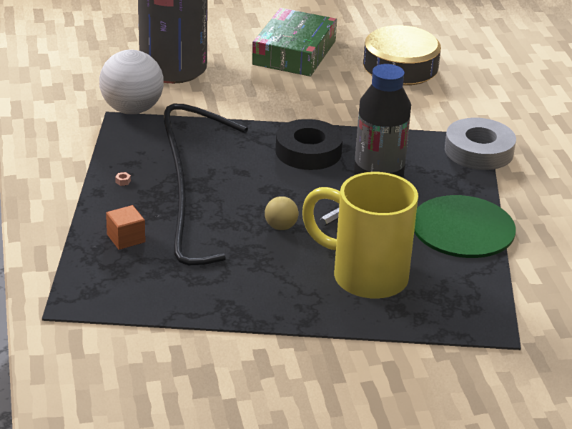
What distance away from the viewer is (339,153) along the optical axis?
1.375 m

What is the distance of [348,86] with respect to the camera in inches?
59.42

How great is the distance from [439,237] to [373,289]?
11.2cm

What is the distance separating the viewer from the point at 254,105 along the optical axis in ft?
4.811

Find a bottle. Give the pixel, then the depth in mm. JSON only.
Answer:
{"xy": [383, 124], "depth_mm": 1302}

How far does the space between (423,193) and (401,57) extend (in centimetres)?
22.0

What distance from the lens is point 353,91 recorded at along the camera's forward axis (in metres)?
1.500

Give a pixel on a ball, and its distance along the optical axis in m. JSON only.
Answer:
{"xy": [131, 81], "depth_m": 1.392}

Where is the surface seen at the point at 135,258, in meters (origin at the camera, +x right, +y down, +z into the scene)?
(-0.135, 0.039, 1.229)

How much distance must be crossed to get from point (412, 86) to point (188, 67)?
248mm

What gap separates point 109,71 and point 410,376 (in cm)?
48.6

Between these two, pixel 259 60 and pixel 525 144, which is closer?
pixel 525 144

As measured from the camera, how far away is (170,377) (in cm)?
110.4

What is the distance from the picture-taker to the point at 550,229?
129.8 cm

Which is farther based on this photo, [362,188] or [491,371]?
[362,188]

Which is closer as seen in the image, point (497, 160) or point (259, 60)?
point (497, 160)

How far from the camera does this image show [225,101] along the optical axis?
1.471 meters

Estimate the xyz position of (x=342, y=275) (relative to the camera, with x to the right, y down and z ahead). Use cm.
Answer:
(5.0, 5.3, 119.8)

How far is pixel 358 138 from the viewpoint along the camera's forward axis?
1.331 m
